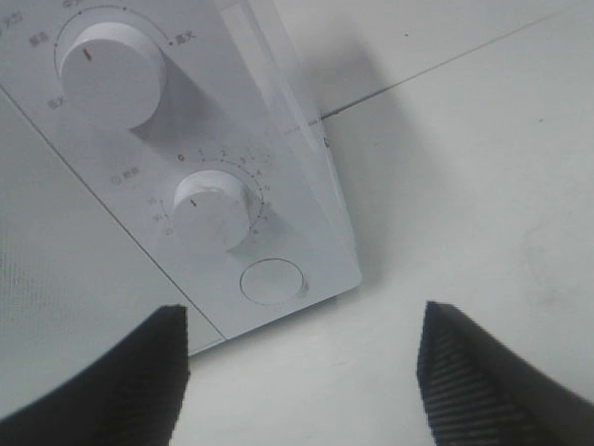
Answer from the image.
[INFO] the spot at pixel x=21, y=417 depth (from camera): 0.073 m.
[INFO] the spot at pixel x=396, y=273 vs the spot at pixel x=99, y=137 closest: The spot at pixel x=99, y=137.
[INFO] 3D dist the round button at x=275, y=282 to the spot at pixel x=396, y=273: 0.078 m.
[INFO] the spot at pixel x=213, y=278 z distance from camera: 0.279 m.
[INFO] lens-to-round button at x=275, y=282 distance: 0.284 m.
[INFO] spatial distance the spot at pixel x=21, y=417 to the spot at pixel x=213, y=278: 0.205 m.
